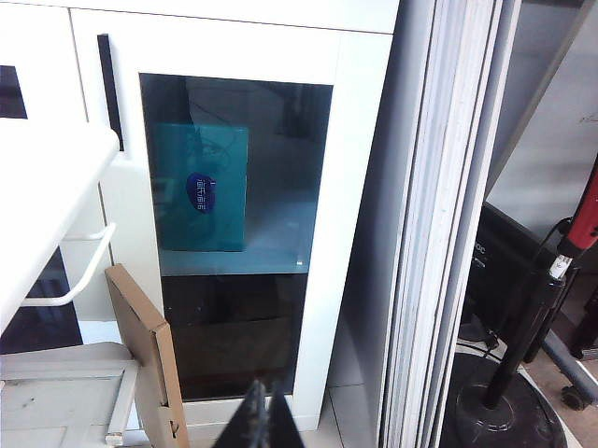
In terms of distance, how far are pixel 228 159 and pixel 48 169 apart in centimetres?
27.8

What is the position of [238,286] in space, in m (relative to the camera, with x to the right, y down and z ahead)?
(-0.125, 0.121, 0.808)

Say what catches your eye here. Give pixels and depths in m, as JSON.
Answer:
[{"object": "dark stand", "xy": [506, 377], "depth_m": 1.002}]

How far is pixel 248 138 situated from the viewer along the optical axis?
621 millimetres

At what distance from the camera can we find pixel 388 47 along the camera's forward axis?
57.1 centimetres

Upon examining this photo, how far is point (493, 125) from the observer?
502 millimetres

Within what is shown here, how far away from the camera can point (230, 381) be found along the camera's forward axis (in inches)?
36.69

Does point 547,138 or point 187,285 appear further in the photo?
point 547,138

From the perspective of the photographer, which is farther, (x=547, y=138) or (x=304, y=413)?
(x=547, y=138)

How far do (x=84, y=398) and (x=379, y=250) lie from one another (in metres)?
0.472

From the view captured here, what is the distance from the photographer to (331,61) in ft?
1.876

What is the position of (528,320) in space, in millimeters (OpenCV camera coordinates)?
(475, 208, 906)

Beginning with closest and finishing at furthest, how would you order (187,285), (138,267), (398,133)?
(398,133) → (138,267) → (187,285)

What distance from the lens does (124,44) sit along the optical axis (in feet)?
1.714

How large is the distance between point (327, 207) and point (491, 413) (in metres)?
0.748

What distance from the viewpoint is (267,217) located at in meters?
0.698

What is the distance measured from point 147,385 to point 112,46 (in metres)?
0.458

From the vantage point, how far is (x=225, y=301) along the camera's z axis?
0.827 metres
